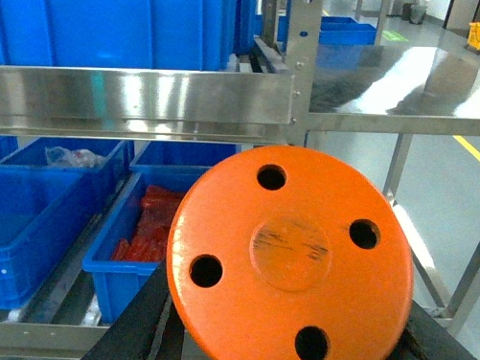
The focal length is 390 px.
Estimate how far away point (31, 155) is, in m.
1.380
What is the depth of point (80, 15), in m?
0.484
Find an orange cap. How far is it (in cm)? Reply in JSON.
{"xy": [291, 266], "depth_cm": 6.6}
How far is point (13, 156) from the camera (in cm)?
128.3
